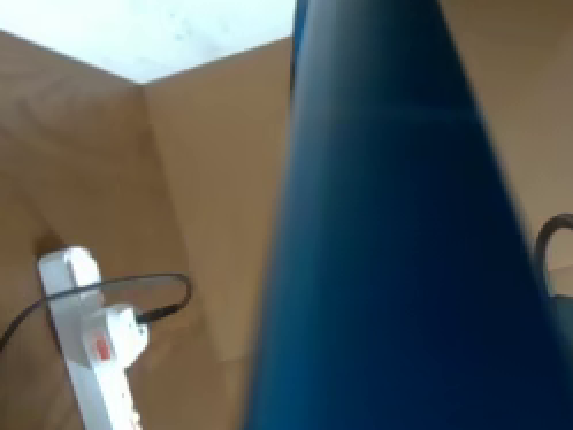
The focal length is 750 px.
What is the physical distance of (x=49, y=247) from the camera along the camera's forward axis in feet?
2.235

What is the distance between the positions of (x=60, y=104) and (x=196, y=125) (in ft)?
1.030

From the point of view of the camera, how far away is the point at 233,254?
3.562 feet

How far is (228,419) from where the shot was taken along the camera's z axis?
1.048m

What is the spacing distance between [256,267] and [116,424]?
0.451 meters

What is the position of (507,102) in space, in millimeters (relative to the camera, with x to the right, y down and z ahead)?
(295, -150, 973)

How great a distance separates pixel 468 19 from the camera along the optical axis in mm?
977

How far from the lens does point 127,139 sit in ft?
3.196

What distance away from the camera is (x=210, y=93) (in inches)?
42.64

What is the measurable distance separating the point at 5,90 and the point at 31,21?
0.068 metres

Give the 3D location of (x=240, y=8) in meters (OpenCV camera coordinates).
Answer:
(-0.049, -0.224, 0.802)

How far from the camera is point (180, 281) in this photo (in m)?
1.016

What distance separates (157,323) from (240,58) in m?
0.401

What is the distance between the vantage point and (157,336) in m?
0.877

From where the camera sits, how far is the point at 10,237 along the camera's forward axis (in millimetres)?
617

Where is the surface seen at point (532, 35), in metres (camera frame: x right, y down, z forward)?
(0.329, -0.239, 0.963)
